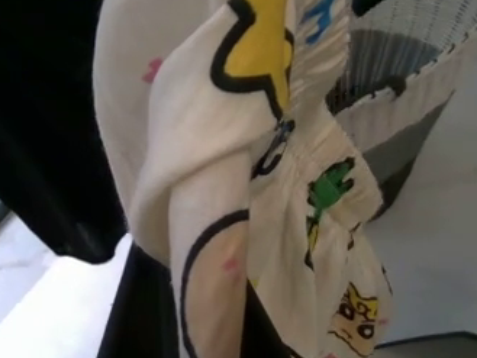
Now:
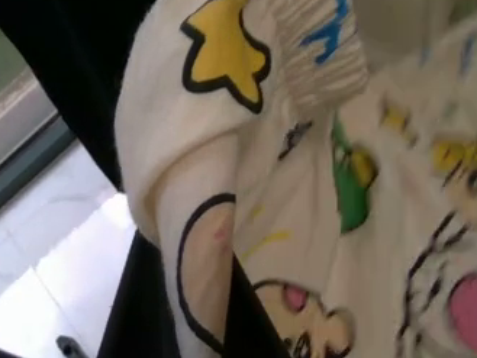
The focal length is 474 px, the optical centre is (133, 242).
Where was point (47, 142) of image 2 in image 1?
out of view
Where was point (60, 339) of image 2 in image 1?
out of view
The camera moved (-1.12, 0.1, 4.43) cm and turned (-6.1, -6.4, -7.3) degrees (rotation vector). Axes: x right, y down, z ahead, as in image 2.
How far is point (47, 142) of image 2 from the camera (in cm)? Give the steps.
Match in image 1: out of view, so can't triangulate
Depth by eye ≈ 161.4 cm
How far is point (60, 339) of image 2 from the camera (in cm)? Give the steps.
Match in image 1: out of view, so can't triangulate
Depth by eye ≈ 137.4 cm
